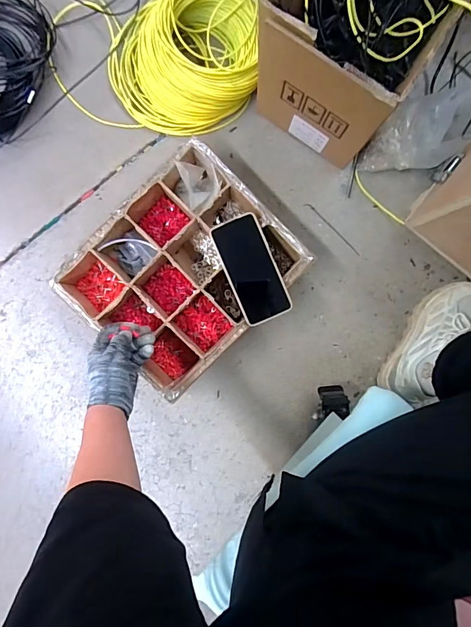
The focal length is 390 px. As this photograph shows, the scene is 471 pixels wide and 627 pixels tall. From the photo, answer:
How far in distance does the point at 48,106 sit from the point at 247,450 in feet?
2.33

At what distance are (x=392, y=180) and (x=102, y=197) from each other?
0.53 m

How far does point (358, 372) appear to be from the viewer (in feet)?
2.37

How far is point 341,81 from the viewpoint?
490mm

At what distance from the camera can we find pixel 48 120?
68.4 cm

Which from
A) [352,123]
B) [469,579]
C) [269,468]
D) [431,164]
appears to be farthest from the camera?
[269,468]

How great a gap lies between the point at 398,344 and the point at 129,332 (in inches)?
18.83

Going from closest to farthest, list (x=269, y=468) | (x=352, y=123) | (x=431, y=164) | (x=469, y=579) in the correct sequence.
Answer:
(x=469, y=579), (x=352, y=123), (x=431, y=164), (x=269, y=468)

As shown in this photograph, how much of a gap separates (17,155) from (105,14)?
0.29 m

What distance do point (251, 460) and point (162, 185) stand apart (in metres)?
0.51

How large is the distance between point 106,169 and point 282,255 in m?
0.36

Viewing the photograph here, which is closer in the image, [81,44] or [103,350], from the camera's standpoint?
[103,350]

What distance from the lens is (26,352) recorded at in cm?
71.1

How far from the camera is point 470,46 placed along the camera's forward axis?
70.8cm

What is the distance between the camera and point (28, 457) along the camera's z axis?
72.0cm

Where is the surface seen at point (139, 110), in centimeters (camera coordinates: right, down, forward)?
(-17.2, -36.3, 69.8)

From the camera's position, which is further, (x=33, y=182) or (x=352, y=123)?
(x=33, y=182)

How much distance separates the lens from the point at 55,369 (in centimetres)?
71.4

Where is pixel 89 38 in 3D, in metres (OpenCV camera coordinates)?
(-0.261, -0.494, 0.700)

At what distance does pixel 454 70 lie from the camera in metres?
0.71

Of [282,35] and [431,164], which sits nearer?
[282,35]

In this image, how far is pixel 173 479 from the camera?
0.72 m

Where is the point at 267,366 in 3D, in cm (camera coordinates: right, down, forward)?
(5.9, 9.9, 72.7)
